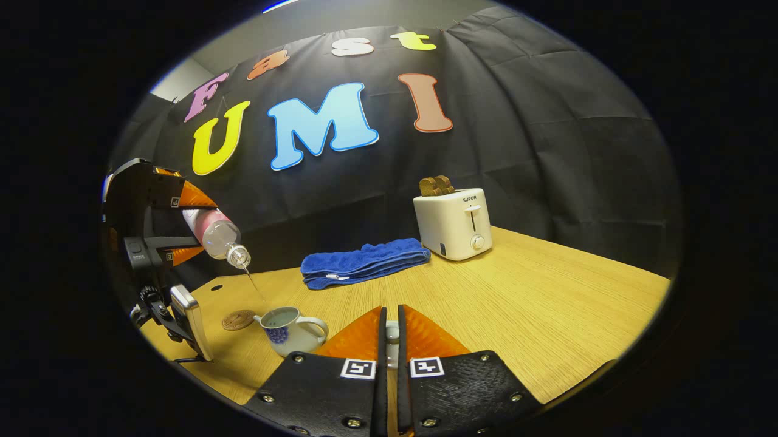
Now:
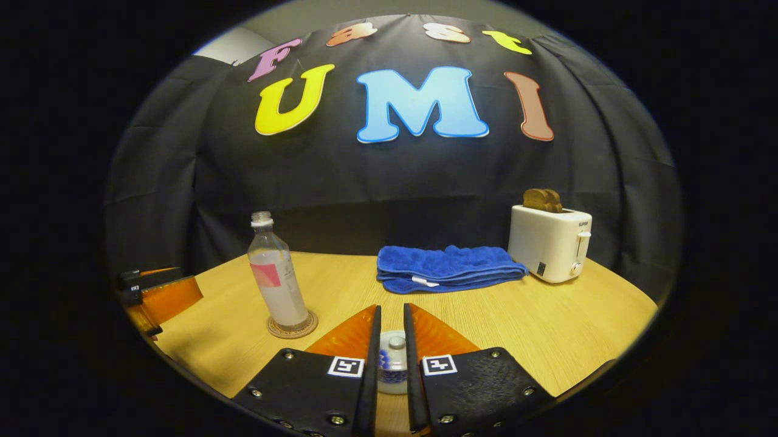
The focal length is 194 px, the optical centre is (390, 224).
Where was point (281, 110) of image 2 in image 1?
[210, 151]
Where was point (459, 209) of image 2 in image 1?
[366, 211]
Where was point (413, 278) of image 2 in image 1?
[327, 275]
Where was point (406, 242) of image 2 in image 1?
[328, 248]
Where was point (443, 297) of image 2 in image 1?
[352, 287]
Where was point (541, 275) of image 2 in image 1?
[445, 255]
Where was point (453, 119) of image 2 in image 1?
[346, 134]
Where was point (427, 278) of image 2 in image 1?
[338, 274]
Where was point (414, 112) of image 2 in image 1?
[314, 135]
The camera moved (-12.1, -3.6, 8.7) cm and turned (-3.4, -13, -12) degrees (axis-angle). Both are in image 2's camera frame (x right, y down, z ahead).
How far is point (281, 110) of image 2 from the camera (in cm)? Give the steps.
In image 1: (210, 151)
Lens distortion: too large to triangulate
Depth ≈ 48.3 cm
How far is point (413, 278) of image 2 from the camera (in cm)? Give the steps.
In image 1: (327, 275)
Lens distortion: too large to triangulate
Depth ≈ 39.2 cm
